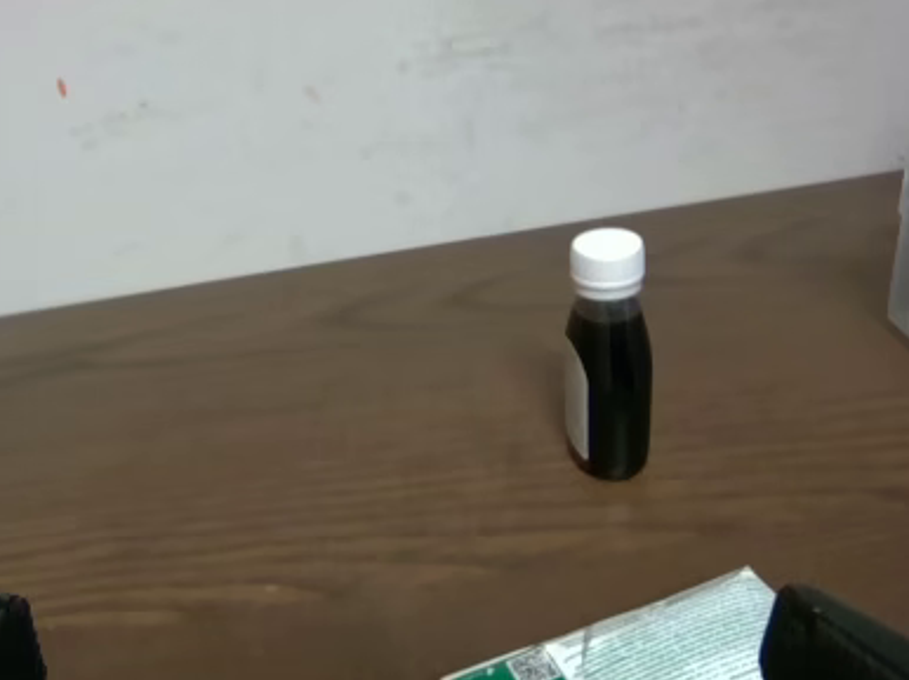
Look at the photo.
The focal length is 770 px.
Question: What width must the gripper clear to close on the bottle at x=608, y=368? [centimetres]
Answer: 3.5

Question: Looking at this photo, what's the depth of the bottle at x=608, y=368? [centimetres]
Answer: 32.9

